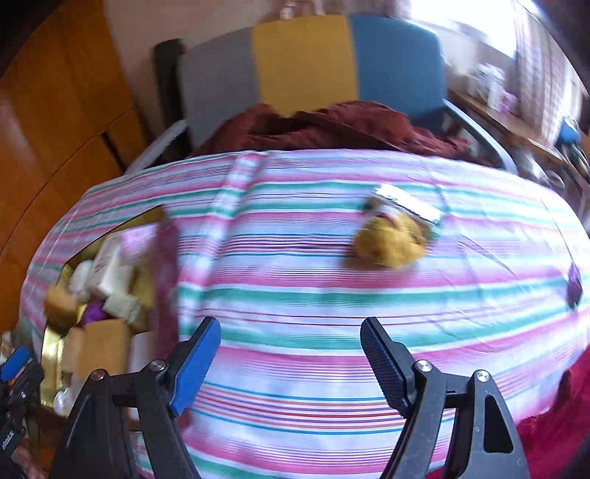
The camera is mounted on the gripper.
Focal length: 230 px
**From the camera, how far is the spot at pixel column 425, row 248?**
Roughly 239 millimeters

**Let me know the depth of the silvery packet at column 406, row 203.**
Roughly 261 millimeters

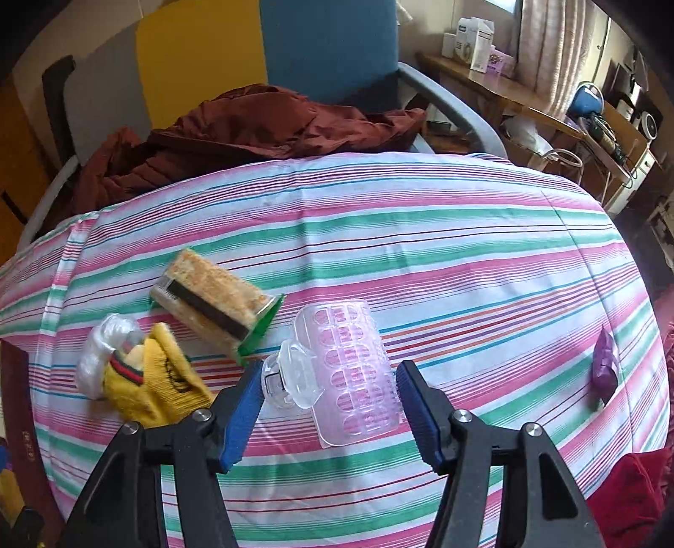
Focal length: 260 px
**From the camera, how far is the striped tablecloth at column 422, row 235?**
Roughly 219 millimeters

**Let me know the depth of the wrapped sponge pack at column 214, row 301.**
Roughly 164 millimeters

